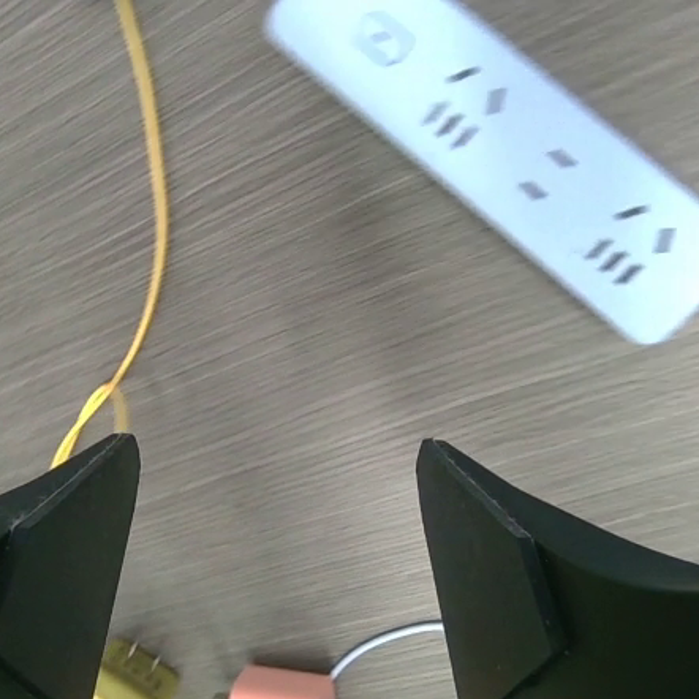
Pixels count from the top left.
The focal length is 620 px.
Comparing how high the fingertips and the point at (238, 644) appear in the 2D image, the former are higher.
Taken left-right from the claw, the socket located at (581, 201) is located 98 mm to the right.
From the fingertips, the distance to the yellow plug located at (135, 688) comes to 210 mm.
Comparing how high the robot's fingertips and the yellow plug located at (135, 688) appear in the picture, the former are higher.
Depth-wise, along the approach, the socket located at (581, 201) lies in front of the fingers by 90 mm.
